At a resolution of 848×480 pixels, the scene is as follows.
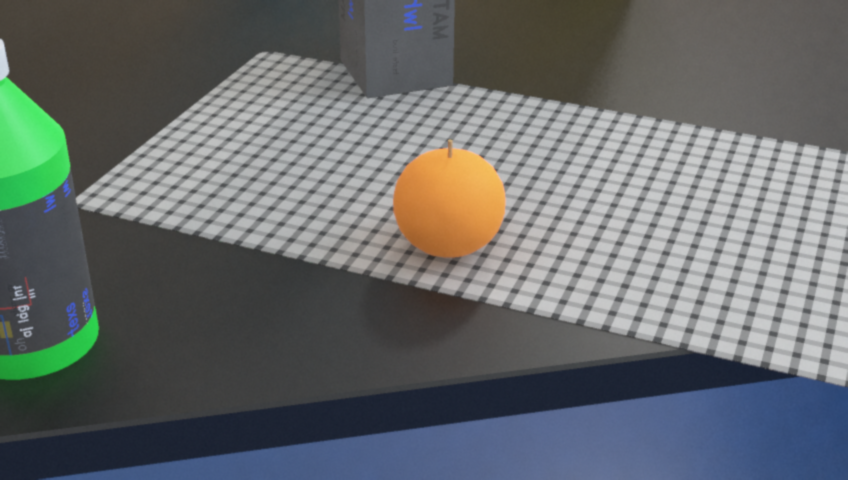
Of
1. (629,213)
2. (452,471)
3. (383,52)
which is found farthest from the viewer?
(452,471)

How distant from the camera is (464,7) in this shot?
3.299 ft

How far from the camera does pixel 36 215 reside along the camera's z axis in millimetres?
557

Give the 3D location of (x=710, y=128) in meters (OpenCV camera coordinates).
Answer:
(0.194, -0.076, 0.822)

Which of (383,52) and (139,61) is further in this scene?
(139,61)

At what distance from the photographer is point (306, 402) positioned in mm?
585

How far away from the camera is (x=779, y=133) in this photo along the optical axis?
0.817 metres

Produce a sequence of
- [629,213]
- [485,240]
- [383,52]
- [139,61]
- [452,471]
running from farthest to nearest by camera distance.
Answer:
[452,471] → [139,61] → [383,52] → [629,213] → [485,240]

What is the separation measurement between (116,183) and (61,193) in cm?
19.2

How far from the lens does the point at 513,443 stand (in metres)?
1.537

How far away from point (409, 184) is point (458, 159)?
1.19 inches

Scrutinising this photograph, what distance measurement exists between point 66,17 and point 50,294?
0.468 metres

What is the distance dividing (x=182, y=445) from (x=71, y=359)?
0.075 metres

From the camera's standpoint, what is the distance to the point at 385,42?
33.09 inches

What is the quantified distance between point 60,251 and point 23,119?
0.219ft

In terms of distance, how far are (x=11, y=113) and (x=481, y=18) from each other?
20.21 inches

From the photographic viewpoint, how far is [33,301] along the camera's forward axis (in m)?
0.576

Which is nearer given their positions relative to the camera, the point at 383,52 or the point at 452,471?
the point at 383,52

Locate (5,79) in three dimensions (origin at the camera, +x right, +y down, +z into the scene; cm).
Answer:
(-18.9, -7.3, 54.9)

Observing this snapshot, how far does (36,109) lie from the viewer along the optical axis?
0.561 m

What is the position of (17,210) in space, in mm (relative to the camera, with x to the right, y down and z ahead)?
(-184, -13, 550)

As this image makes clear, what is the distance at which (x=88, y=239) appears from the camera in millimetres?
704
